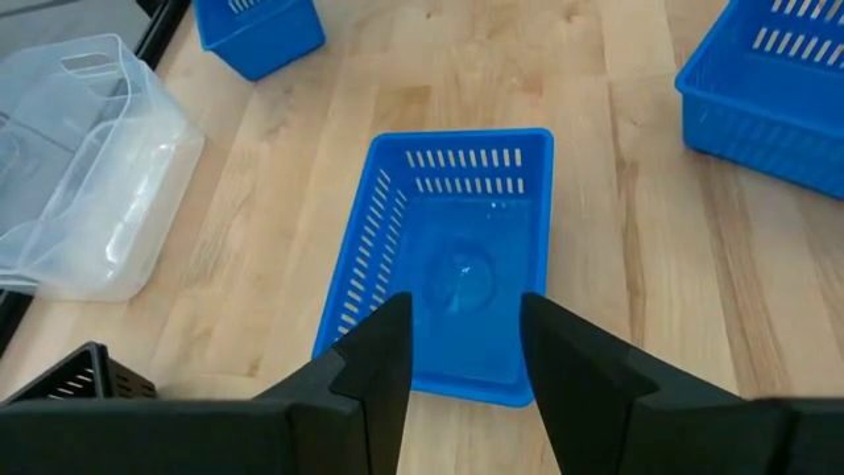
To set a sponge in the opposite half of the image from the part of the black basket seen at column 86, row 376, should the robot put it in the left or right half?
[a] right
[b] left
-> a
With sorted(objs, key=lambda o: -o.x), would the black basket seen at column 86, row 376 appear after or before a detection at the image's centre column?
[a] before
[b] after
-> b
